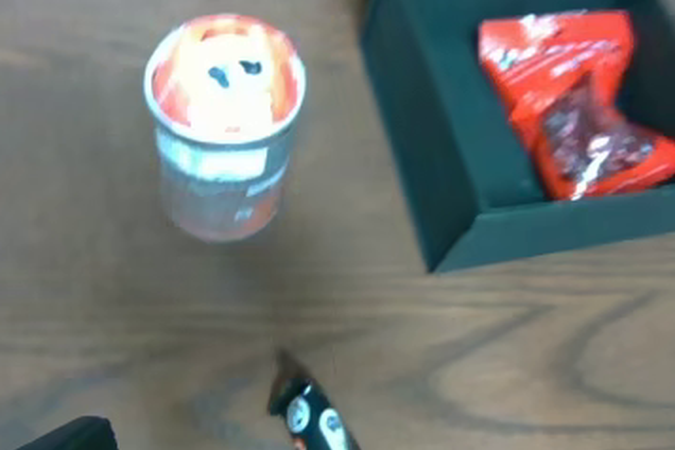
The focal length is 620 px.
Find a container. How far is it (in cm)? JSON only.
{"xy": [225, 76], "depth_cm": 27.8}
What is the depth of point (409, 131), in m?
0.373
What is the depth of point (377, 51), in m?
0.405
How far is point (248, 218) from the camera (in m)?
0.331
